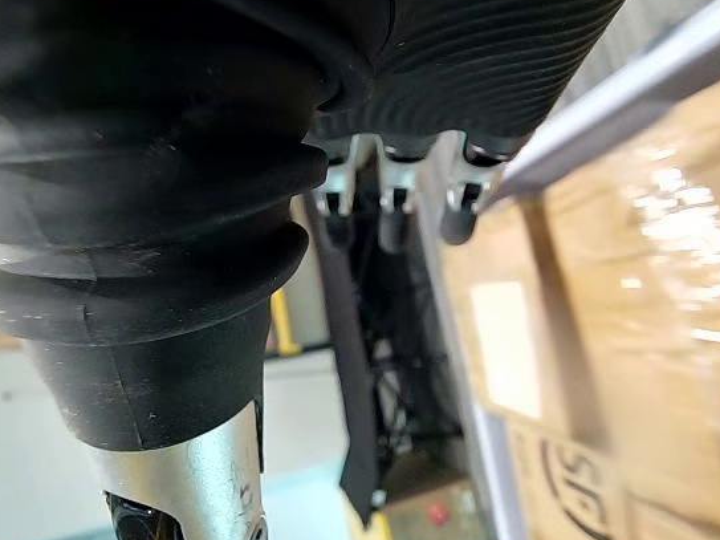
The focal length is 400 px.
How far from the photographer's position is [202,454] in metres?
0.071

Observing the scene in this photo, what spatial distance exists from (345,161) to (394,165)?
23mm

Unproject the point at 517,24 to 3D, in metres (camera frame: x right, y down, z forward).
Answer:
(0.027, -0.042, 0.072)

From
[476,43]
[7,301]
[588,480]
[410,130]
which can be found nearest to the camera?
[7,301]

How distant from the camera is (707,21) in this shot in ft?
0.592

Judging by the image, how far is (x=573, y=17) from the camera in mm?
72

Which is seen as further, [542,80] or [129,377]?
[542,80]

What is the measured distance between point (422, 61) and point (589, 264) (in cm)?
21.5

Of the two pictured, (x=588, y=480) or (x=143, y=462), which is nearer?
(x=143, y=462)

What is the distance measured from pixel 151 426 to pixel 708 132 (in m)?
0.246

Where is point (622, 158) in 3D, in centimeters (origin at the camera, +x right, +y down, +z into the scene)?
(13.7, -5.8, 22.0)

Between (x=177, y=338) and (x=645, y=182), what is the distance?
9.41 inches

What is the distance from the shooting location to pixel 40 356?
0.183 ft

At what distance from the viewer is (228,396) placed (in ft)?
0.230

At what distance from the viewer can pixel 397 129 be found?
0.342 feet

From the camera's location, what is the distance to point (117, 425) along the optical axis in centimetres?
6.3

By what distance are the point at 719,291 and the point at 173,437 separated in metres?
0.242

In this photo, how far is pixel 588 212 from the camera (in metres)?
0.244

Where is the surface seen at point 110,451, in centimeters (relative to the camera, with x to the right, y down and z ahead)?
(-4.3, 3.2, 6.6)

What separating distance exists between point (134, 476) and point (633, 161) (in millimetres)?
252

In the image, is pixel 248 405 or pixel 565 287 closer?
pixel 248 405

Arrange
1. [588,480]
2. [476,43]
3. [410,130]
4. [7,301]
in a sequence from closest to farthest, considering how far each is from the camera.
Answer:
[7,301]
[476,43]
[410,130]
[588,480]

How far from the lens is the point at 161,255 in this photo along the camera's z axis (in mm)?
53
